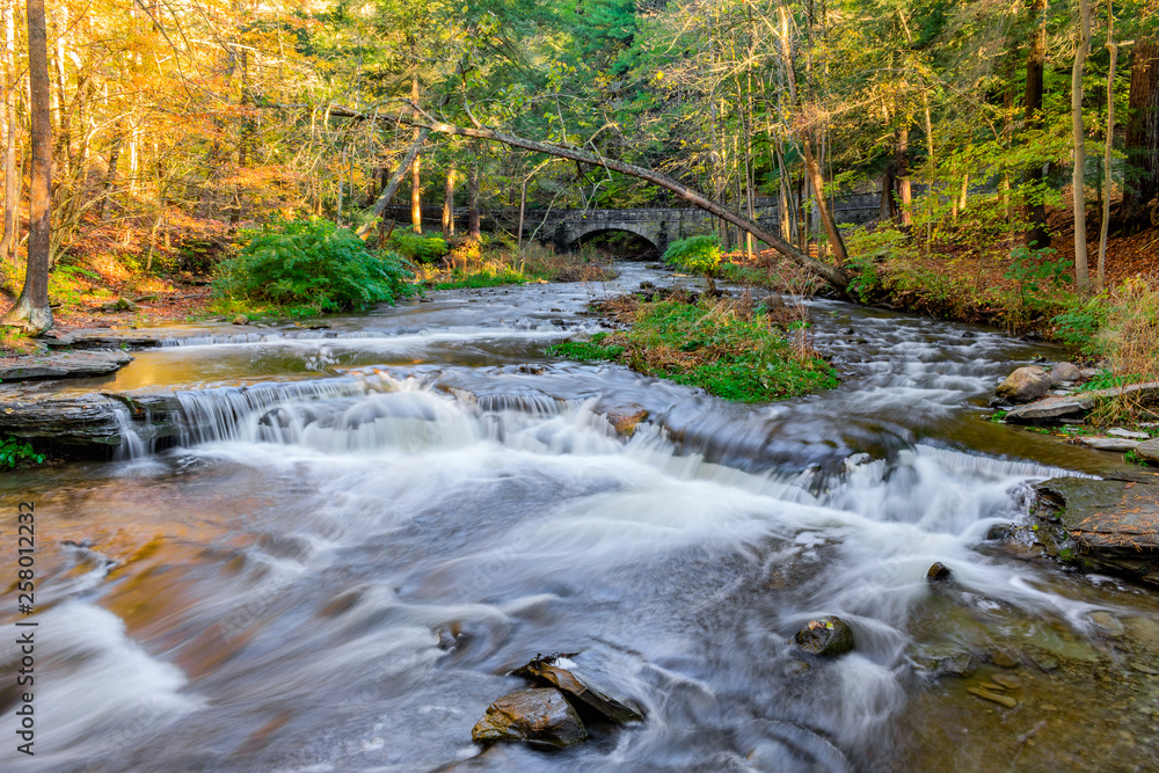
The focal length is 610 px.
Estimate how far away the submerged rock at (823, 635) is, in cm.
330.5
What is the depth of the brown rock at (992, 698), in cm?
273.5
